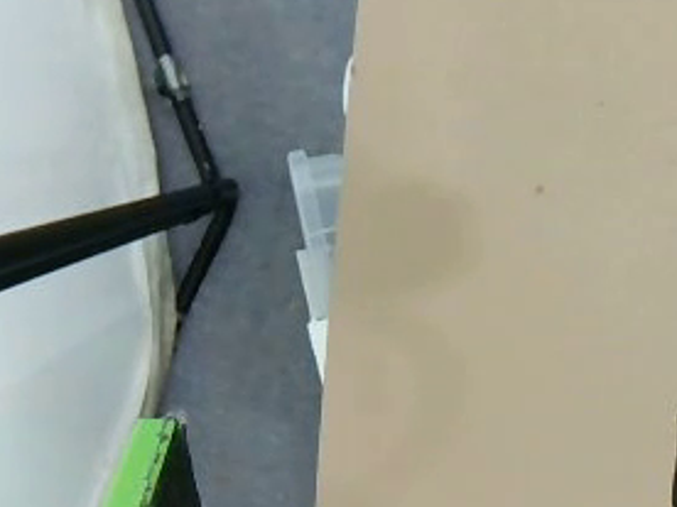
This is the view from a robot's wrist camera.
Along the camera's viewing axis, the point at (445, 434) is 34.9cm out.
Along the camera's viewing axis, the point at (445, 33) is 32.3cm out.
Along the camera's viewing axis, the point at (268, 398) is 127.0cm out.
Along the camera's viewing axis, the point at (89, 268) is 104.9cm out.
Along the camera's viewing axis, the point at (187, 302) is 122.3cm out.
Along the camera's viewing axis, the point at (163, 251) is 120.6cm out.
